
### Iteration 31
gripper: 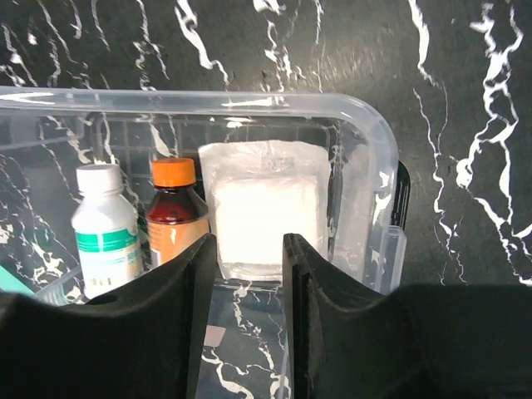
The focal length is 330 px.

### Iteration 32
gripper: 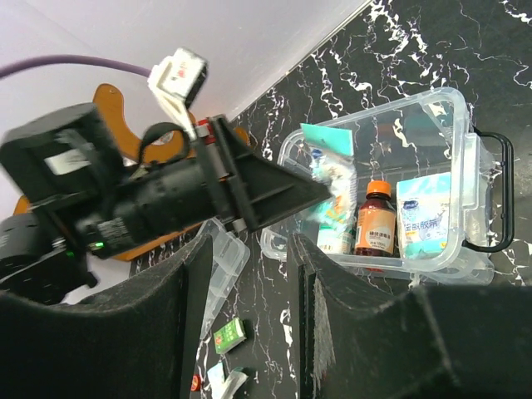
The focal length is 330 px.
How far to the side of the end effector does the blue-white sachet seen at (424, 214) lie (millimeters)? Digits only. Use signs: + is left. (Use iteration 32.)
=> -180
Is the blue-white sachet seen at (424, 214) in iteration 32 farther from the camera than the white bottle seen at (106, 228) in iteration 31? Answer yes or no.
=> yes
